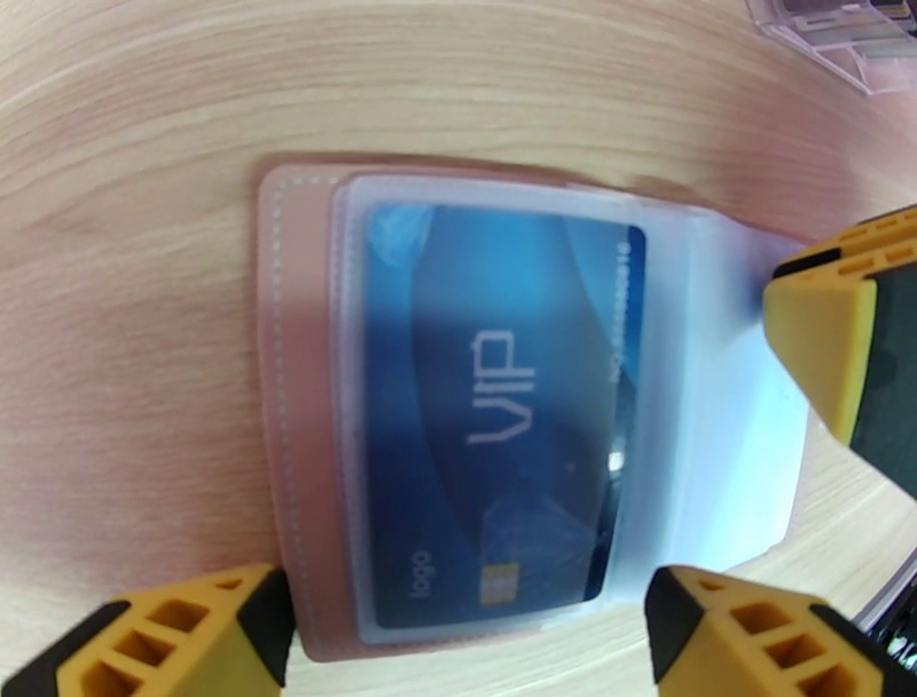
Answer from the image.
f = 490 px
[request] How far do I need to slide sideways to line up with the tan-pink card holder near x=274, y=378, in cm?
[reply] 3.5 cm to the left.
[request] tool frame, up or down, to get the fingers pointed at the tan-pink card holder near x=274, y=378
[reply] It's up.
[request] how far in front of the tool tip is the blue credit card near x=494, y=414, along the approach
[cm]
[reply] 1.5 cm from the fingertips.
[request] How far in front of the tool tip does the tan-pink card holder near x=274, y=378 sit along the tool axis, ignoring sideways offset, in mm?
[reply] Approximately 12 mm.
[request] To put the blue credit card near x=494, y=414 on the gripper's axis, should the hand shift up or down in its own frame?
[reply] The gripper should go up.
